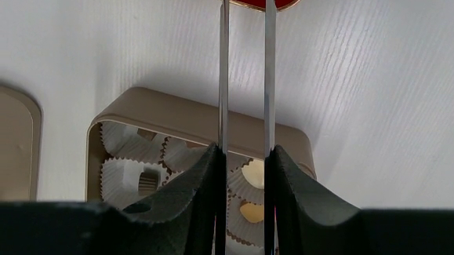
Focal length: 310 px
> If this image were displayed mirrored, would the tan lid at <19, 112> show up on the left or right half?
right
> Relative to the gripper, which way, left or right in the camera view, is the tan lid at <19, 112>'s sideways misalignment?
left
